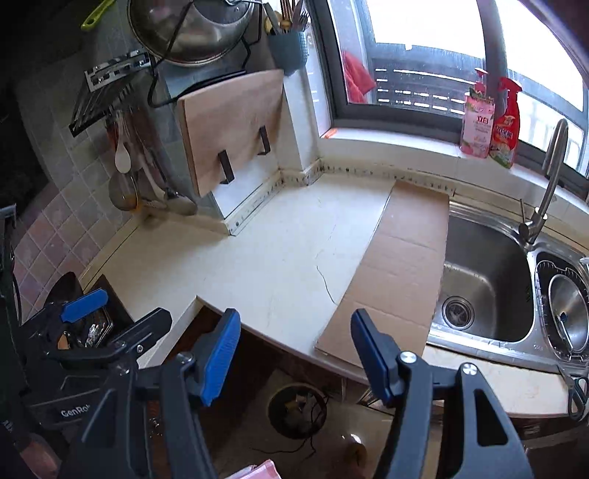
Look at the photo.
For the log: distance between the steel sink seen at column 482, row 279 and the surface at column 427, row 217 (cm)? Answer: ~31.2cm
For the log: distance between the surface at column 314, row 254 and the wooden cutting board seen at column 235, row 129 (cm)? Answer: ~31.7cm
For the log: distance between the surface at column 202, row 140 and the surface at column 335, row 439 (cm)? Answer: ~111.6cm
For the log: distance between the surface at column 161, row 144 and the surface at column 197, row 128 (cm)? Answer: ~19.8cm
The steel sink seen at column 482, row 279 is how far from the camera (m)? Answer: ~0.509m
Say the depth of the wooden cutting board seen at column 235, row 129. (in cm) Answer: ~41.3cm
